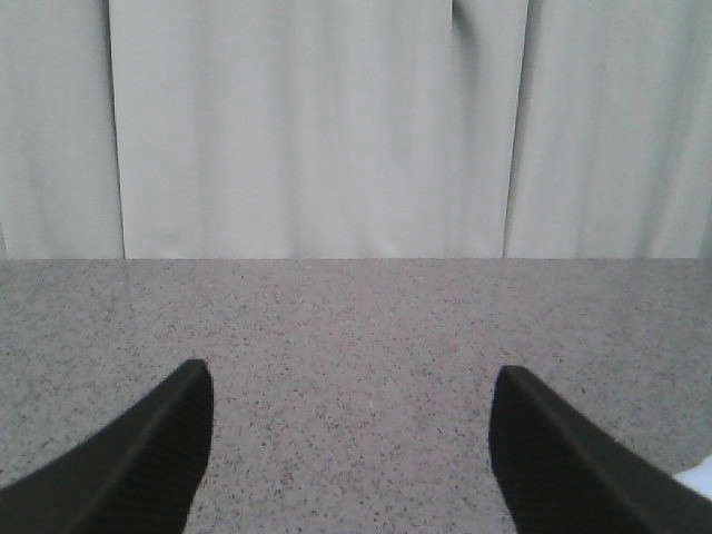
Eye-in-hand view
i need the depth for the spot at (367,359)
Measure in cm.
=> 44.2
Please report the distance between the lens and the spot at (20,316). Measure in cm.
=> 47.7
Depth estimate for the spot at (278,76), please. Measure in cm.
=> 55.5
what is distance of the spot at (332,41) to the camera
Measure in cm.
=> 55.6
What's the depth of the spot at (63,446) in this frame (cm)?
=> 33.8
